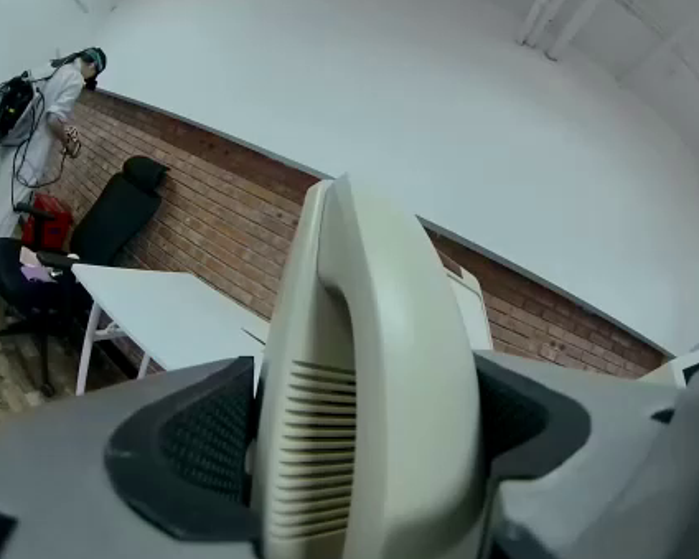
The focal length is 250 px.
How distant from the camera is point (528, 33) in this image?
2.710 feet

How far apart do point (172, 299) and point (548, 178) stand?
1618 mm

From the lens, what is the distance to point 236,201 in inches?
44.20

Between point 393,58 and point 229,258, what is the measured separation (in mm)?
1290

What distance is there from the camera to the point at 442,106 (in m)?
0.922

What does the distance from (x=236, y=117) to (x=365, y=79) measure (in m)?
0.654

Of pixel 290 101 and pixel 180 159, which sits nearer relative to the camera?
pixel 290 101

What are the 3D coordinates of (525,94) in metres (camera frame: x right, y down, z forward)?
(0.914, -0.910, 0.891)

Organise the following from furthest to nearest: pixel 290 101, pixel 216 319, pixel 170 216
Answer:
pixel 170 216, pixel 290 101, pixel 216 319

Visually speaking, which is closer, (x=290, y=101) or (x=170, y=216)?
(x=290, y=101)

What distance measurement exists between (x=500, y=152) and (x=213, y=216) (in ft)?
4.601

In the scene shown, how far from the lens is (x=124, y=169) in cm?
102.5

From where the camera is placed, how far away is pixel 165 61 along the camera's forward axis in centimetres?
100.9

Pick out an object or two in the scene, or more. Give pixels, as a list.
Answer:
- ribbed handset (360,393)

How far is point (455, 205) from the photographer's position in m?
0.930

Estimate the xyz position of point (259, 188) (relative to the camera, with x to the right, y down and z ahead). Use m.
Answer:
(-0.442, -0.432, 1.117)

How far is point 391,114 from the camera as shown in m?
0.938

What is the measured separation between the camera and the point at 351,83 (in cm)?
94.7
